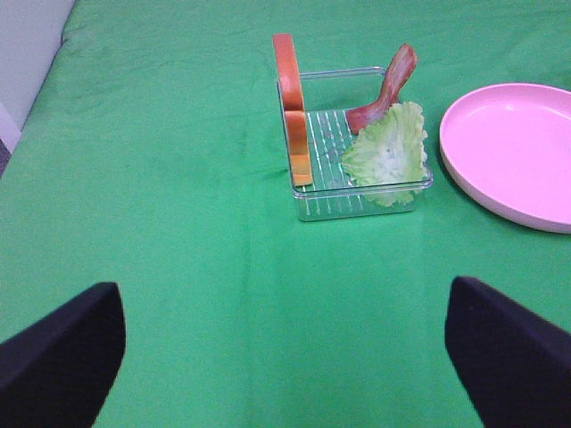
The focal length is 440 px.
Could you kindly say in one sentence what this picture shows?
The picture shows a wire rack with a few food-like items in it beside a pink dish on a green surface, seen between two dark gripper fingers.

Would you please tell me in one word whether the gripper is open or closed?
Open

how far should the hand go to the side and up or down to be in front of the point at x=388, y=89
Jog 0.12 m to the right and 0.01 m up.

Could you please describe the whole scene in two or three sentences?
A wire rack stands on a green surface, holding an upright orange-brown piece, a reddish-brown piece and a leafy green item that looks like lettuce. A round pink dish sits to the right of the rack, partly cut off by the edge of the photo. Two dark, rounded gripper fingers show at the lower left and lower right.

Along the gripper's pointing direction, would the point at x=290, y=107 lie beyond a 0.2 m advance? (Y/N)
Y

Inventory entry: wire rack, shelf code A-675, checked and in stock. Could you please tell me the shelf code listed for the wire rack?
A-675

Along the approach vector, what's the offset from the TCP to the lettuce leaf at x=388, y=154?
Close to 0.36 m.

